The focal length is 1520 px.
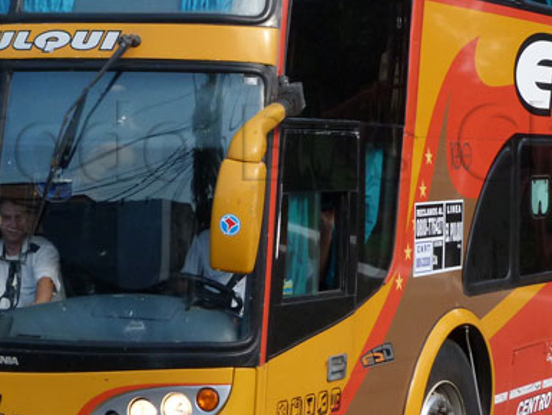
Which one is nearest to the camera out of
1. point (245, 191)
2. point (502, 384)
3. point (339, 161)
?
point (245, 191)

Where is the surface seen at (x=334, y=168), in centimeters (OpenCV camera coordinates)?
(28, -18, 719)

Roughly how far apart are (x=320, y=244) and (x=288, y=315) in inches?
18.3

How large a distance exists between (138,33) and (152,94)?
0.91 feet

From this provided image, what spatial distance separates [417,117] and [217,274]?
187 cm

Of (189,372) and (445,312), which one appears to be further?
(445,312)

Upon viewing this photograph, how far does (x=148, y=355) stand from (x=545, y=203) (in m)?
3.97

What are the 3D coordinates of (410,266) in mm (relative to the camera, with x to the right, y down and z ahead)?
(699, 304, 7894)

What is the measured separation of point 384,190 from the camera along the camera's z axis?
7.64m

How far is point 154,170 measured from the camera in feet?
21.5

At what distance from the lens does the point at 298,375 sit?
6.89m

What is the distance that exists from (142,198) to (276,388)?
1022 mm

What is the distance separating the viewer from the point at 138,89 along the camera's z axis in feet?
21.7

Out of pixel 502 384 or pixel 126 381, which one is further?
pixel 502 384

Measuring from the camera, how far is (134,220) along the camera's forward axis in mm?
6562

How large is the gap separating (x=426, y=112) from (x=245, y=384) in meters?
2.18

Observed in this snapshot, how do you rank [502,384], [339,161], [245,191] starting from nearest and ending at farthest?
[245,191] → [339,161] → [502,384]

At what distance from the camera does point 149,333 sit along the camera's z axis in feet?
21.4

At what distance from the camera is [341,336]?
285 inches

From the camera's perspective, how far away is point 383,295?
7.61 m

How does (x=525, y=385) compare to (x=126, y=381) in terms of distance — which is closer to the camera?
(x=126, y=381)

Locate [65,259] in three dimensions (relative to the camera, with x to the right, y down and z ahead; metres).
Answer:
(-0.91, 0.22, 6.58)

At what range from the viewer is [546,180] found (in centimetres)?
968
